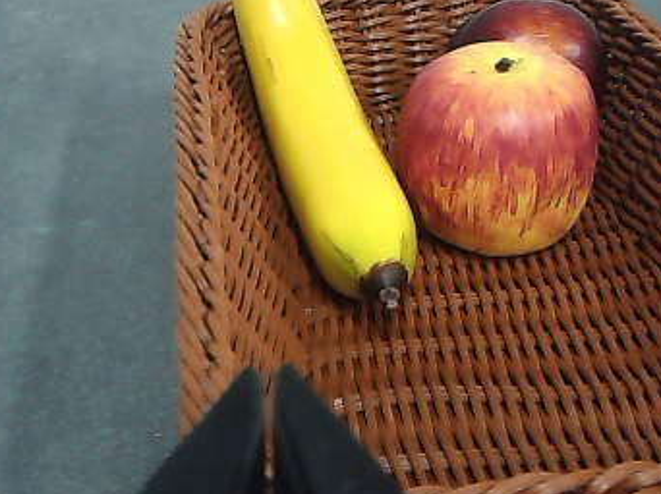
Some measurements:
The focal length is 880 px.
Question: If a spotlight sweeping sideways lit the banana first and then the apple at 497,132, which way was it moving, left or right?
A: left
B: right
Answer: B

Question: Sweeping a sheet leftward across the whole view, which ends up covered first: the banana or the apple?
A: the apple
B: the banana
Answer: A

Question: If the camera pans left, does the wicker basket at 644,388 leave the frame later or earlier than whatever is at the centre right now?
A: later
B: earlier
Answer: B

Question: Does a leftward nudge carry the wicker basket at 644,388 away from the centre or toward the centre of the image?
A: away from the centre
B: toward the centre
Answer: B

